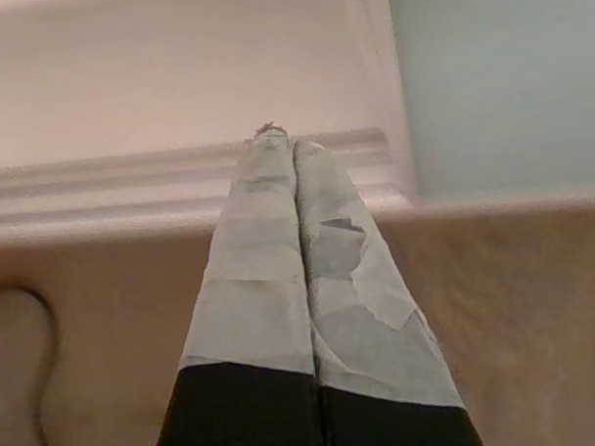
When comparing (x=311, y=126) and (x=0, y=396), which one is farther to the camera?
(x=0, y=396)

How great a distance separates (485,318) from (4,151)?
0.73m

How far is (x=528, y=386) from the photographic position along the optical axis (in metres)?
0.83

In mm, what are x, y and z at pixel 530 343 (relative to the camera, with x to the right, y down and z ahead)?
(293, 153, 838)

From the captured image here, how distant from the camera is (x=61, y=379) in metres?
0.94

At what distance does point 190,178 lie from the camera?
871 mm

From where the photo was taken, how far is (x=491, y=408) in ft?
2.74

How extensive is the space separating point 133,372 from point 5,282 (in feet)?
0.88

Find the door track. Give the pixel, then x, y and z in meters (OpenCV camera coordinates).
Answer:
(110, 180), at (-0.274, -0.062, 0.892)

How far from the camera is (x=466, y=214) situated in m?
0.83

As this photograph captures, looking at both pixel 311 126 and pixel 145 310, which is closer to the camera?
pixel 311 126

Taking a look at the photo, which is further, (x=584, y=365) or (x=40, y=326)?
(x=40, y=326)

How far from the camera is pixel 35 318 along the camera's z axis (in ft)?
3.15

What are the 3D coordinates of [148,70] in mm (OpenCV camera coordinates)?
(-220, -223, 894)

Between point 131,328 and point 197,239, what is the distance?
16.6 cm

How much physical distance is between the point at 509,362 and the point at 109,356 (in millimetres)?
560

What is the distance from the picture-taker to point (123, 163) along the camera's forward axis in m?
0.89

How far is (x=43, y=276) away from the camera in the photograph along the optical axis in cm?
96.8
